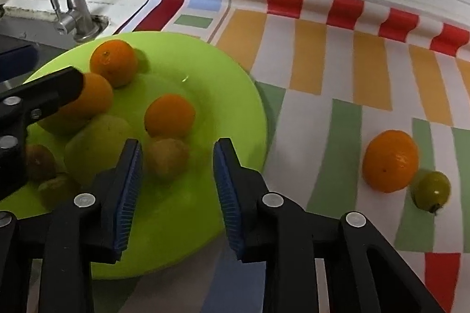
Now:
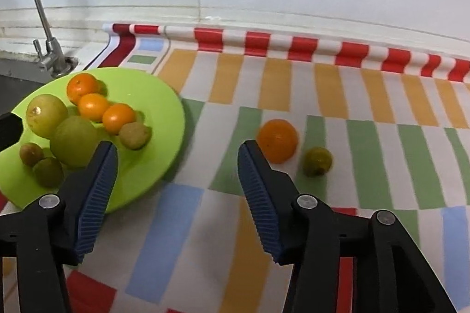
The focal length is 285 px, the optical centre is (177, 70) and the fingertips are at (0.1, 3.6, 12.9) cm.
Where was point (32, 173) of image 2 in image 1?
[37, 193]
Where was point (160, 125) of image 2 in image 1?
[229, 118]
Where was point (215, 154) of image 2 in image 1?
[309, 167]
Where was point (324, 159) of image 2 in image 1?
[442, 190]
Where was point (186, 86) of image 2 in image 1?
[257, 63]
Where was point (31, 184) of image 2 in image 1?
[36, 207]
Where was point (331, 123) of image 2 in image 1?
[437, 131]
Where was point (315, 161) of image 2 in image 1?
[433, 193]
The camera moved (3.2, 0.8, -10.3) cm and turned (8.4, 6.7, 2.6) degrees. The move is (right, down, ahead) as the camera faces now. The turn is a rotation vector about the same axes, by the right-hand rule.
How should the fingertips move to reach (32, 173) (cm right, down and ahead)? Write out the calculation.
Match in image 1: (37, 193)
Lens distortion: large, but it mostly cancels out here
With the camera's turn undone = (37, 193) rotated by (-8.4, -6.7, -2.6) degrees = (-14, 266)
Shift in y = 266 - 173 = 93 px
Pixels from centre = 266 - 70 = 196 px
Depth = (focal length * move down - pixels from centre * move ahead) / shift = (285 * 0.8 - 196 * (-10.3)) / 93 = (228 - (-2018.8)) / 93 = 2246.8 / 93 = 24.2 cm
Right of the camera ≈ -14.4 cm
Down from the camera ≈ 10.2 cm
From the fingertips = (right, down, depth) - fingertips = (-14.4, 10.2, 24.2) - (0.1, 3.6, 12.9) = (-14.5, 6.6, 11.3) cm
Between the fingers? no
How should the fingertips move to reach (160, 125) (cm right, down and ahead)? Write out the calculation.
Match in image 1: (229, 118)
Lens distortion: small
With the camera's turn undone = (229, 118) rotated by (-8.4, -6.7, -2.6) degrees = (199, 160)
Shift in x = 199 - 160 = 39 px
Pixels from centre = 199 - 177 = 22 px
Depth = (focal length * move right - pixels from centre * move ahead) / shift = (285 * 3.2 - 22 * (-10.3)) / 39 = (912 - (-226.6)) / 39 = 1138.6 / 39 = 29.2 cm
Right of the camera ≈ -1.8 cm
Down from the camera ≈ 5.8 cm
From the fingertips = (right, down, depth) - fingertips = (-1.8, 5.8, 29.2) - (0.1, 3.6, 12.9) = (-1.9, 2.2, 16.3) cm
Between the fingers? no
